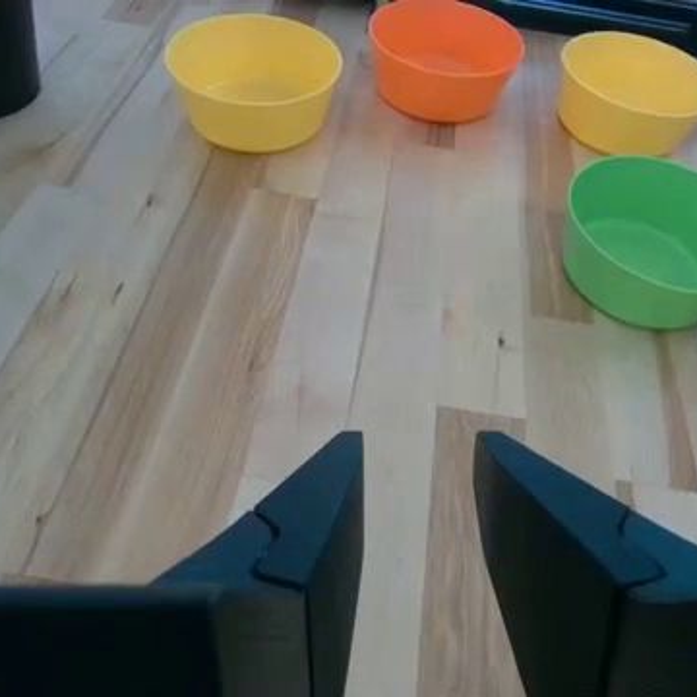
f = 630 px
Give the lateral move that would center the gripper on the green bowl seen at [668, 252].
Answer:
right: 18.6 centimeters
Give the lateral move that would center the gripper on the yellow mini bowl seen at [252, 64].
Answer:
left: 9.7 centimeters
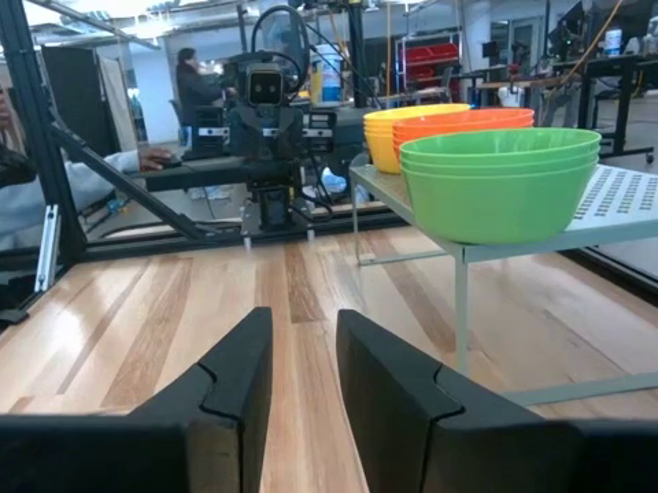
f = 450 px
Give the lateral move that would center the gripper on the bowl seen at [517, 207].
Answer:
right: 13.6 centimeters
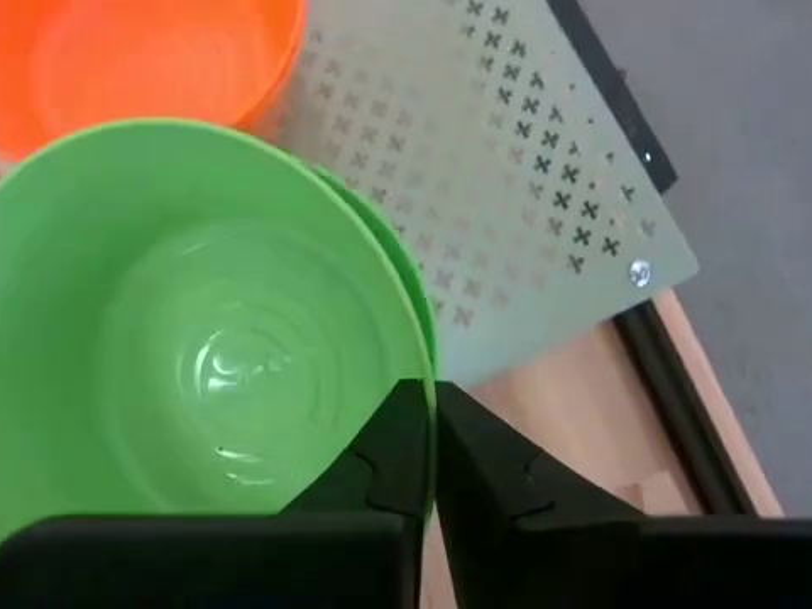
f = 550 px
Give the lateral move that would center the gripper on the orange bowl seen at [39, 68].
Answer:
left: 12.5 centimeters
